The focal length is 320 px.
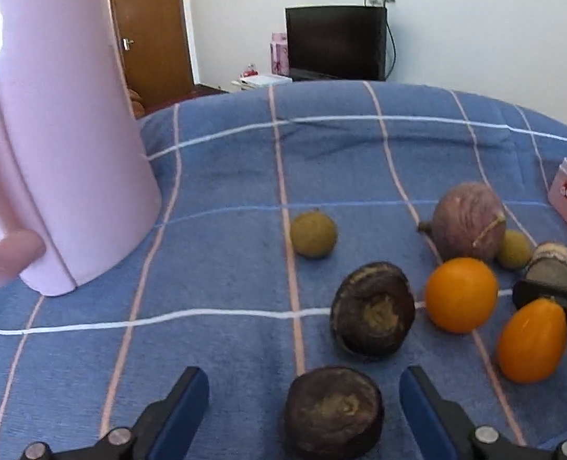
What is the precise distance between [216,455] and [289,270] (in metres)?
0.104

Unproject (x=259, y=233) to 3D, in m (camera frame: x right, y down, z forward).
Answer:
(-0.015, 0.002, 0.203)

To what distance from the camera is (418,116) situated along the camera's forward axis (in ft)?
0.858

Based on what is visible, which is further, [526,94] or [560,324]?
[526,94]

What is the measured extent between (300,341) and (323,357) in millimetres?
13

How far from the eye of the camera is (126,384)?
0.404 ft

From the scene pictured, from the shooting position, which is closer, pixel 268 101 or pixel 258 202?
pixel 258 202

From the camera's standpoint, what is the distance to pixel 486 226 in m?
0.144

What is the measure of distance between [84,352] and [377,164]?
0.811ft

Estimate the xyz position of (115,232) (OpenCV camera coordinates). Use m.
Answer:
(-0.112, -0.002, 0.193)

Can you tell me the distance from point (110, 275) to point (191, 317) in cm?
7.8

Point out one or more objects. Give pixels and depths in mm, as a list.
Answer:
- purple round fruit (468, 220): 150 mm
- dark brown fruit (333, 413): 92 mm
- tall pink kettle (50, 141): 138 mm

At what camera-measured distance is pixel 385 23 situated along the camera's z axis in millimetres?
1219

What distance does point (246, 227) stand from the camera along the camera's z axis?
8.23 inches

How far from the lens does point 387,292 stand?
12.7cm

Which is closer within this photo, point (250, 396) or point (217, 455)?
point (217, 455)

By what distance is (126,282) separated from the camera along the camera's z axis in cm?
18.1

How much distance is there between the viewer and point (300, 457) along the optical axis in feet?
0.296
